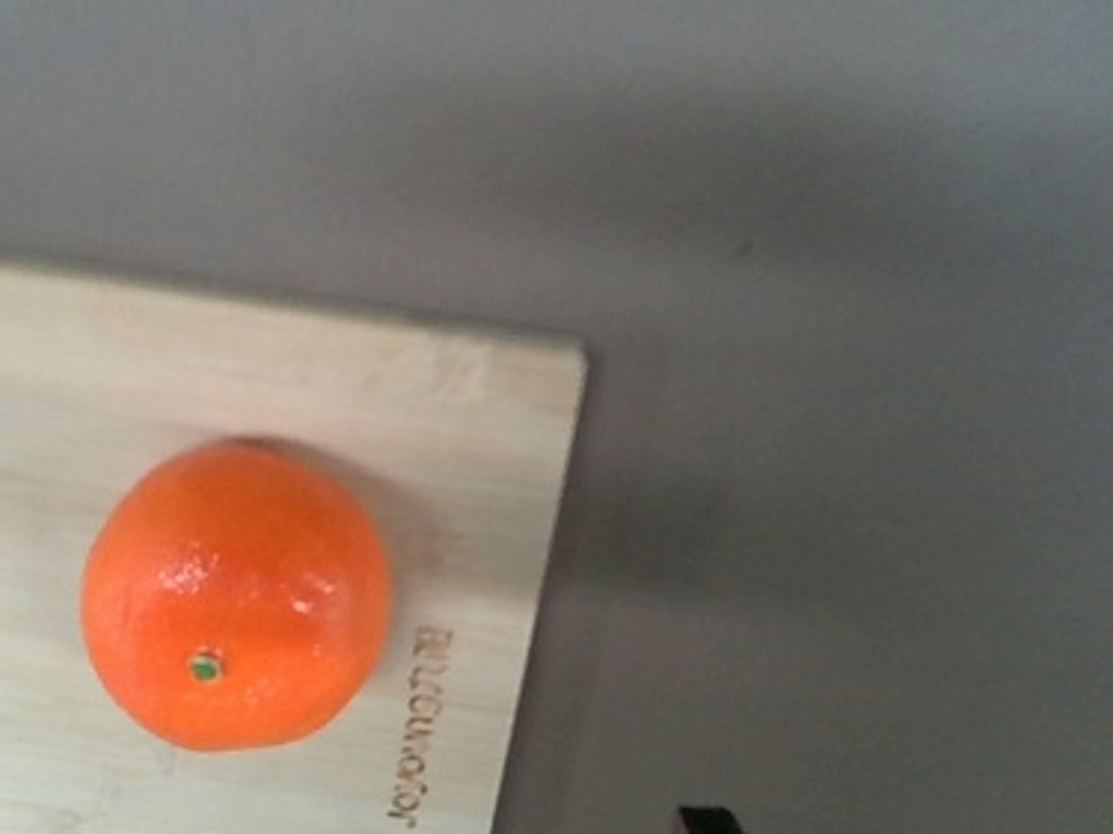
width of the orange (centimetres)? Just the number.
7.4
